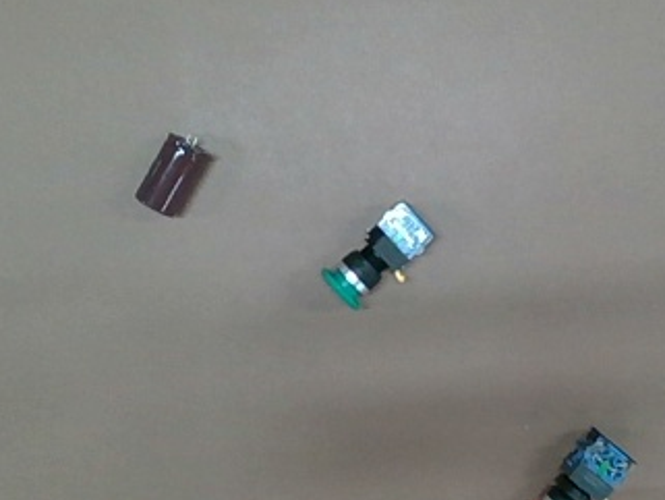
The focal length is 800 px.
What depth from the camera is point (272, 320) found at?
586 millimetres

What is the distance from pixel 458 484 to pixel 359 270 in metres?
0.179

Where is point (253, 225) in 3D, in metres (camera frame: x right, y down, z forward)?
(-0.055, -0.017, 0.582)

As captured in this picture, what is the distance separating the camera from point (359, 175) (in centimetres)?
57.3

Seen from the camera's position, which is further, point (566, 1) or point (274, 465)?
point (274, 465)

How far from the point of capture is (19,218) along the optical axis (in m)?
0.597

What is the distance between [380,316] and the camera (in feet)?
1.900

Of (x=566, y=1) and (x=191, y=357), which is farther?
(x=191, y=357)

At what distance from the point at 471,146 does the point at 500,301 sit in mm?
113

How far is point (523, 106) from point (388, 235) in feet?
0.434

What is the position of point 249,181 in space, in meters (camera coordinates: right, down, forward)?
(-0.057, -0.048, 0.580)

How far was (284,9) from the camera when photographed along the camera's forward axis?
570mm

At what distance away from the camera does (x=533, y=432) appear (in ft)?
1.887

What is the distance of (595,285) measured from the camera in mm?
564

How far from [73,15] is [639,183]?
0.413 m

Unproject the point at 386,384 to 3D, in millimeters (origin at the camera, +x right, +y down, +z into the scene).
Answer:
(40, 99, 582)

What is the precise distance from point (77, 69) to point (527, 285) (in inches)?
13.81

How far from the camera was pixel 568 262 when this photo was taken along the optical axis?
564 millimetres

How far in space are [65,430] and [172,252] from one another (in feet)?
0.511

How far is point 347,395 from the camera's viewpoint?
0.585m
